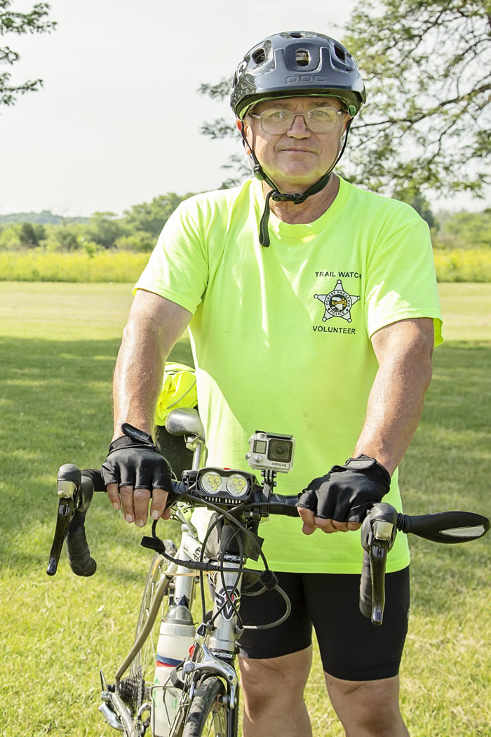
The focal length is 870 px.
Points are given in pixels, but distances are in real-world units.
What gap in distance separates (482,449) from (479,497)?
232cm

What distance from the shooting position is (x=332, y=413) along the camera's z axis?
2.66m

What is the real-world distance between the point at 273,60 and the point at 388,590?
1.66 metres

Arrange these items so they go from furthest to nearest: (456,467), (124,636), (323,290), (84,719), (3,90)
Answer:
(3,90) → (456,467) → (124,636) → (84,719) → (323,290)

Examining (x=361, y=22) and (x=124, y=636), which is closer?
(x=124, y=636)

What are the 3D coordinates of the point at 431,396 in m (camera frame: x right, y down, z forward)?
(3.04, 0.45, 14.16)

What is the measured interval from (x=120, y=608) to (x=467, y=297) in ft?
116

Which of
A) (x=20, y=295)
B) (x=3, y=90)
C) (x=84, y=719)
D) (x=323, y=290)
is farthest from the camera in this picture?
(x=20, y=295)

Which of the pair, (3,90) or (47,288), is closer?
(3,90)

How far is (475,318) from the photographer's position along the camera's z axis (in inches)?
1191

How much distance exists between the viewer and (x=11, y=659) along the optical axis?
4453 mm

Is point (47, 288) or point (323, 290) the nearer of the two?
point (323, 290)

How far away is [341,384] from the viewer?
2.64m

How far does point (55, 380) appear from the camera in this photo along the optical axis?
553 inches

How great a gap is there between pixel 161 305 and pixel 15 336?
19.0m

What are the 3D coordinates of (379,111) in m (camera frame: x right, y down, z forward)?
(2.69, -5.16, 17.39)

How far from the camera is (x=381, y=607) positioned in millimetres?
1862

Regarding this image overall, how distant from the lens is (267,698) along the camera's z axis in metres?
2.87

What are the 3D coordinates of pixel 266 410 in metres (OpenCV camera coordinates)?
(0.07, 0.13, 2.69)

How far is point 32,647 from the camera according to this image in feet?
15.2

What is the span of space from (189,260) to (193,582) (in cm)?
118

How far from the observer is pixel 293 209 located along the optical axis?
2.72 metres

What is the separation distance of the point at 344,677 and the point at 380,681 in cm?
11
